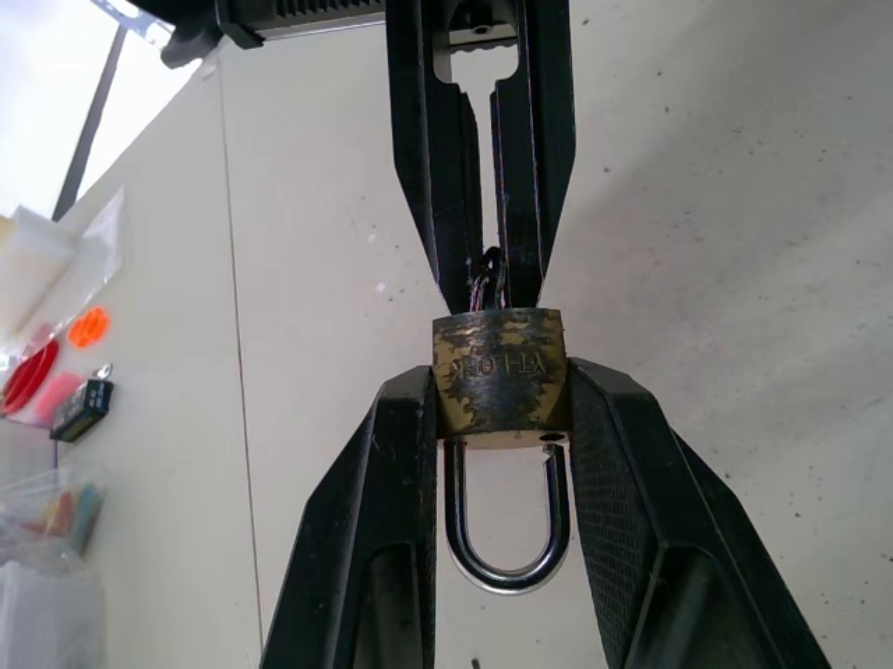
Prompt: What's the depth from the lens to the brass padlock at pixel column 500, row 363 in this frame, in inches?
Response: That's 3.5 inches.

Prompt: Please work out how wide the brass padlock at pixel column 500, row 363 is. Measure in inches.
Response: Best guess: 0.8 inches.

